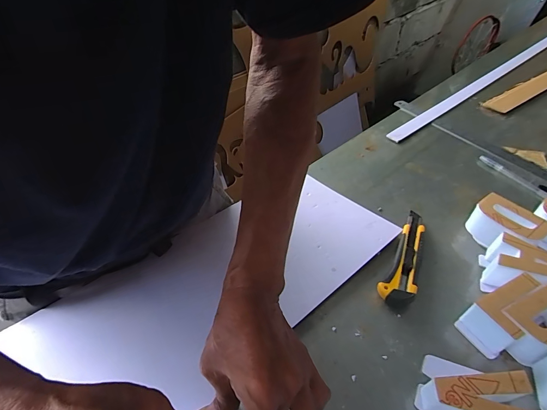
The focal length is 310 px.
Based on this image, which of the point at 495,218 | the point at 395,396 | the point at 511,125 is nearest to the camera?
the point at 395,396

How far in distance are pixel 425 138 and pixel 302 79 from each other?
0.45 metres

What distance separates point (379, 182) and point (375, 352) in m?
0.30

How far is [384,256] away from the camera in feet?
1.43

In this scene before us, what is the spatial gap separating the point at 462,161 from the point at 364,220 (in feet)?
0.84

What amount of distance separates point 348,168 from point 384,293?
0.860 feet

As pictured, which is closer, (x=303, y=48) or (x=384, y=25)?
(x=303, y=48)

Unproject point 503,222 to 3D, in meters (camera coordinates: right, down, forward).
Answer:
(0.303, 0.024, 0.424)

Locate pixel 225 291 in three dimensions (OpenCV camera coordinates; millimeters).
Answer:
(-42, 77, 268)

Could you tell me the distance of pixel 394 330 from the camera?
1.197 ft

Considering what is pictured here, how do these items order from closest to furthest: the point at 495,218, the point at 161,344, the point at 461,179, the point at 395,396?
the point at 395,396 < the point at 161,344 < the point at 495,218 < the point at 461,179

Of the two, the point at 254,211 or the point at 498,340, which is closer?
the point at 254,211

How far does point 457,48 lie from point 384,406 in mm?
1969

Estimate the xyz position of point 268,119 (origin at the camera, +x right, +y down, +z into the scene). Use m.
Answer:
(-0.005, -0.079, 0.292)

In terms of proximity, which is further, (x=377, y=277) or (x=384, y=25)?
(x=384, y=25)

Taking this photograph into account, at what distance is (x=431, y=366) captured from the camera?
0.33 metres

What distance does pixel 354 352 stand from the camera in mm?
347

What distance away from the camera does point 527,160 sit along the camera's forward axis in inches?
22.62

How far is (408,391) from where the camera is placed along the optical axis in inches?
12.60

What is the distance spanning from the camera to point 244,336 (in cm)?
24.3

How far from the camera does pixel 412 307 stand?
0.38 metres

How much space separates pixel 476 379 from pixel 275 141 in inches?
11.32

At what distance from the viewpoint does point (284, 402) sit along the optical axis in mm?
226
